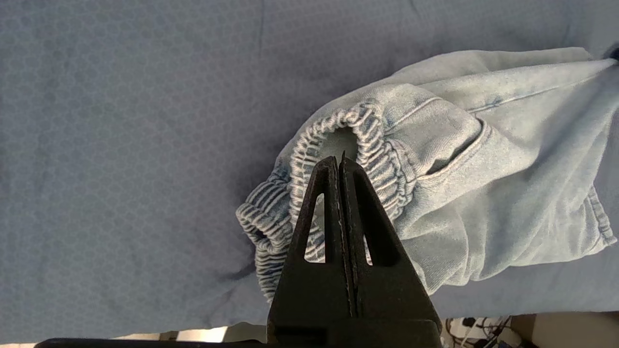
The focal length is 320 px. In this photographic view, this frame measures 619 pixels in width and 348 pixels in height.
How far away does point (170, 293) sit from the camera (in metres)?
0.25

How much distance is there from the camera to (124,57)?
0.21m

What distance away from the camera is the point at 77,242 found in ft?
0.72

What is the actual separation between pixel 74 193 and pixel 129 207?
0.116 ft

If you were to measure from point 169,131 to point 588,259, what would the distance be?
0.62 meters

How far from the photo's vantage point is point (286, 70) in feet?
0.86

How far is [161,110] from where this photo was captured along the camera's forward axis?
0.23m

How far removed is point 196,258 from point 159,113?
0.12 m

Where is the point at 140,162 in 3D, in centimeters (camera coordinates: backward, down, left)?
(-22.5, -1.1, 12.1)

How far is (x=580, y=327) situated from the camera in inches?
37.34

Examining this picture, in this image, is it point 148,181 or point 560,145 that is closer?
point 148,181

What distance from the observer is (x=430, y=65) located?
27.9cm

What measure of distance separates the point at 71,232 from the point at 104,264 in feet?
0.11

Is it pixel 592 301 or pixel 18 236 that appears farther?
pixel 592 301

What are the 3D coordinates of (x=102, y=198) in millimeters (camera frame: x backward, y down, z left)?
(-219, 15, 145)

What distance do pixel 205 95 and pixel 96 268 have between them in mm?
151

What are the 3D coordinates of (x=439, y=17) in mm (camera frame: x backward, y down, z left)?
(-318, -164, -135)

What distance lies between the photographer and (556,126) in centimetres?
32.3

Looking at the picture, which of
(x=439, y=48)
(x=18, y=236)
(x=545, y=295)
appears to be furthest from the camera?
(x=545, y=295)

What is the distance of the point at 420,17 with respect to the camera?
309mm

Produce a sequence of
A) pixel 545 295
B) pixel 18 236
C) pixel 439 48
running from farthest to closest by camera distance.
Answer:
pixel 545 295 > pixel 439 48 > pixel 18 236

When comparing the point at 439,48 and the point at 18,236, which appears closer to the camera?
the point at 18,236

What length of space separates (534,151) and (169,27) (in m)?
0.35
